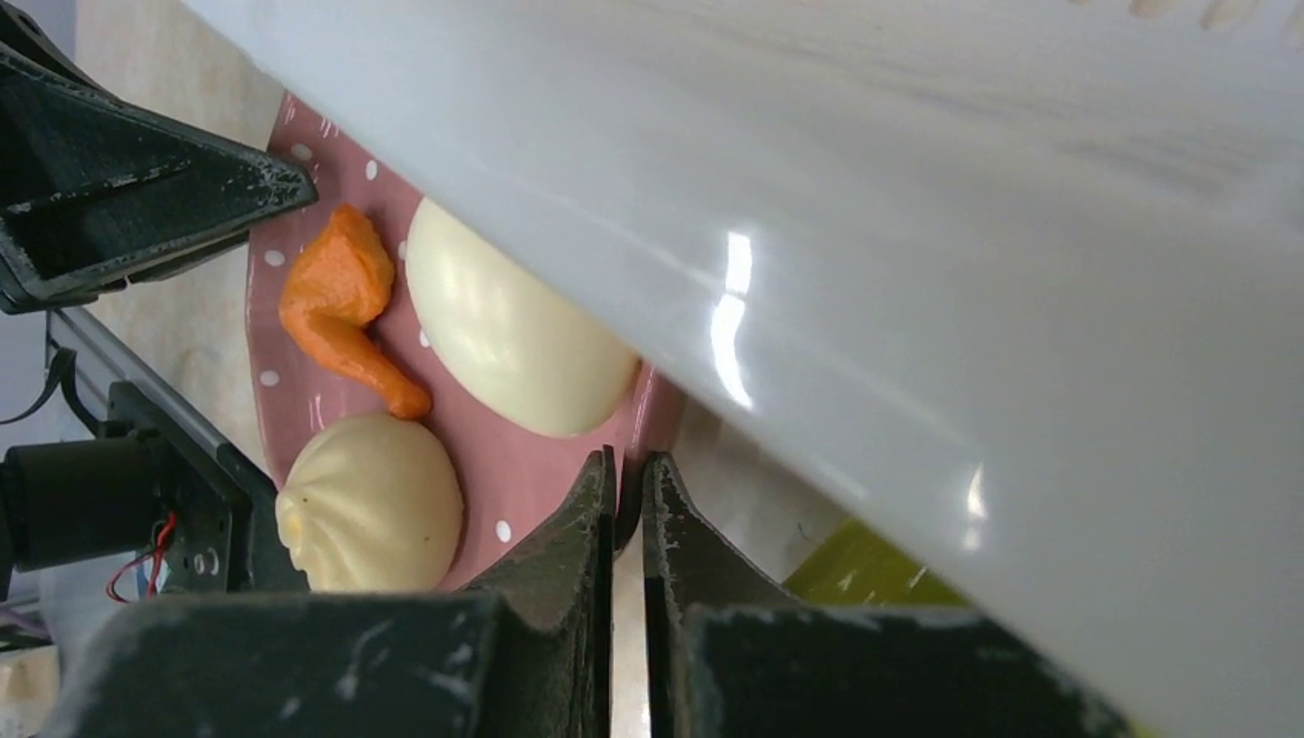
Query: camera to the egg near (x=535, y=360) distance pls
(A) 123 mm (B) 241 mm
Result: A
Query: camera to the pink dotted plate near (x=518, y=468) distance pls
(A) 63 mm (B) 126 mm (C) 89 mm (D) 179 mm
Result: D
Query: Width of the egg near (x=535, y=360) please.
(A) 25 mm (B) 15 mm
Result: A
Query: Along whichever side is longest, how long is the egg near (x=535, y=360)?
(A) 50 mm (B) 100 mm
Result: A
